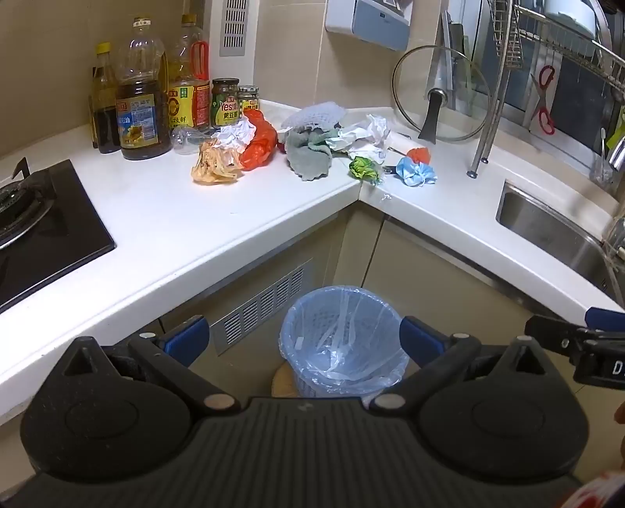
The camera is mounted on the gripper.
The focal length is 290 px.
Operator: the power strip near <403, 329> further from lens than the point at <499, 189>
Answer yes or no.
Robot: I don't see the power strip anywhere in the frame.
Operator: Find the green wrapper. Give the pixel, then the depth in cm.
Robot: <363, 169>, 46.7 cm
Operator: Guess how far the point at <275, 297> is from the lens. Measure in cm. Use a full sentence.
Robot: Measured from the camera, the point at <275, 297> is 49.7 cm away.
Operator: i need the depth for the blue bag near <341, 338>
Measure in cm. Use a full sentence.
Robot: From the look of it, the blue bag near <341, 338> is 67.1 cm from the camera.
